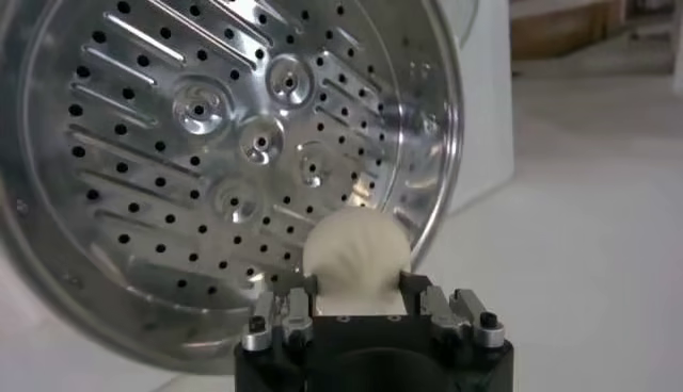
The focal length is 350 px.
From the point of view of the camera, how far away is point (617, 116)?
95.2 centimetres

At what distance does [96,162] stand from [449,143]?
0.842 feet

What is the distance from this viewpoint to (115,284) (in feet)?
0.76

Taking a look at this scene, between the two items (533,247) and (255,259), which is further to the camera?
(533,247)

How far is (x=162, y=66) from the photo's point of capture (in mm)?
225

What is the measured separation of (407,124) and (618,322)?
1.084ft

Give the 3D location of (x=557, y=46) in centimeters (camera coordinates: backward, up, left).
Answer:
(-190.1, 85.5, -116.6)

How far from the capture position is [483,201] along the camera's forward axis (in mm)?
681

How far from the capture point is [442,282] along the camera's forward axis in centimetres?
50.7

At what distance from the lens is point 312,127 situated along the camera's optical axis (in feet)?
0.96

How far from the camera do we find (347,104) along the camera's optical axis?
309 millimetres

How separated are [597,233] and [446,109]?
0.41 m

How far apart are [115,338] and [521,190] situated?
0.70 meters

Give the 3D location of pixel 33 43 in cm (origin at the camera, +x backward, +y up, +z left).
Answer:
(-18.3, 8.4, 16.3)

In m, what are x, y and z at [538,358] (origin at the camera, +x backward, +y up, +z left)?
(-0.372, -0.167, -0.208)

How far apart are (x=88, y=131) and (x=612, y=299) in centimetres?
54.7

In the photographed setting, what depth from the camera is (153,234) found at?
9.60 inches

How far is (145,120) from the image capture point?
227mm

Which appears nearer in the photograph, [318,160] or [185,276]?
[185,276]

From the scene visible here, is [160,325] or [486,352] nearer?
[486,352]

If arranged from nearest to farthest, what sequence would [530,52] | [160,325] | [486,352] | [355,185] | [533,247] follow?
[486,352] < [160,325] < [355,185] < [533,247] < [530,52]

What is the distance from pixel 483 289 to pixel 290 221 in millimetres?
313

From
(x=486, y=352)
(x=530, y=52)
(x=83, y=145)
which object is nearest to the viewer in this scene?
(x=486, y=352)
